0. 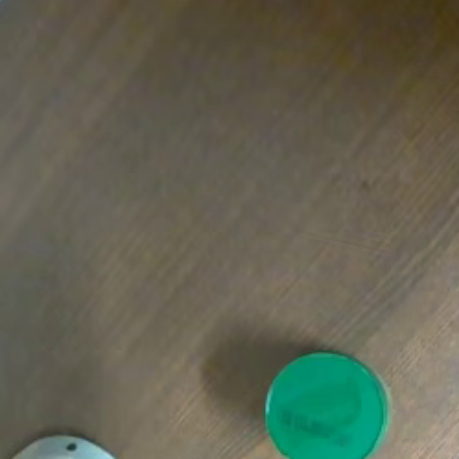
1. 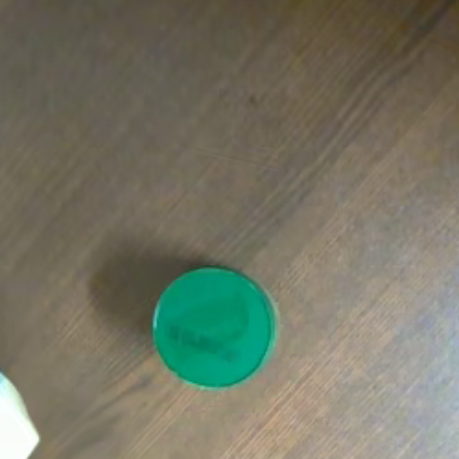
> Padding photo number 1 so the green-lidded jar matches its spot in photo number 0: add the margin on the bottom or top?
top
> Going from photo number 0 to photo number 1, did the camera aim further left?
no
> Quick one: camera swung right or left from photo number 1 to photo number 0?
left
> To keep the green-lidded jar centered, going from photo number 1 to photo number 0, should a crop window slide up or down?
down
